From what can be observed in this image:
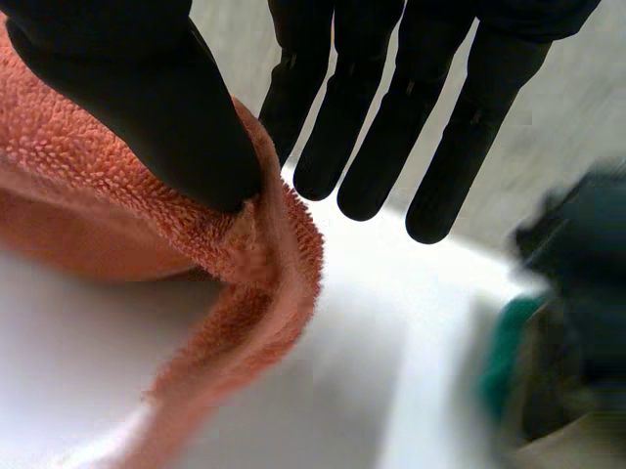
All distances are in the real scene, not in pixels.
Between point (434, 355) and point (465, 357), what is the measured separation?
0.100ft

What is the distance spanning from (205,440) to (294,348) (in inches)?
3.42

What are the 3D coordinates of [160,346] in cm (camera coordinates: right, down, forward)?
(-8.6, 6.7, 22.3)

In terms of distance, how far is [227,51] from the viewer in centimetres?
62.5

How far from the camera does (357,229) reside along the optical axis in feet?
1.591

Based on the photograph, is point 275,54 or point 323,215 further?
point 275,54

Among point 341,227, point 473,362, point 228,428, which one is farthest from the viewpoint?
point 341,227

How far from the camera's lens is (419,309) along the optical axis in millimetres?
356

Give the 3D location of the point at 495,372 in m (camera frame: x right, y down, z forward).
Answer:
(0.122, 0.093, 0.251)

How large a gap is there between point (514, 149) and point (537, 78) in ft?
0.302

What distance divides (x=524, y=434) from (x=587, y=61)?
18.92 inches

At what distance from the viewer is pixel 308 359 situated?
0.824 ft

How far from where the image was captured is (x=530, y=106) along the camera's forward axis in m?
0.506

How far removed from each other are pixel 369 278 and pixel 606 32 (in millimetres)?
420

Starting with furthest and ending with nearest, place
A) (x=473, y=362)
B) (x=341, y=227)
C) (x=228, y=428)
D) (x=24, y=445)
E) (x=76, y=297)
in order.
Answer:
(x=341, y=227)
(x=473, y=362)
(x=76, y=297)
(x=228, y=428)
(x=24, y=445)

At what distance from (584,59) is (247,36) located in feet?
1.534

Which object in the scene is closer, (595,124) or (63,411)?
(63,411)

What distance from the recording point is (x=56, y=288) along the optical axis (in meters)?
0.234

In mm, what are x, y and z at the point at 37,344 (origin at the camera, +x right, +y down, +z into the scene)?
(-141, 59, 198)

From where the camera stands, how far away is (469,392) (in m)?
0.273

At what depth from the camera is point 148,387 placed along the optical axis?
19.7 centimetres

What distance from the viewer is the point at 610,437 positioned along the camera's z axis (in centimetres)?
16.7

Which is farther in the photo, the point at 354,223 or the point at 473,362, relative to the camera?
the point at 354,223
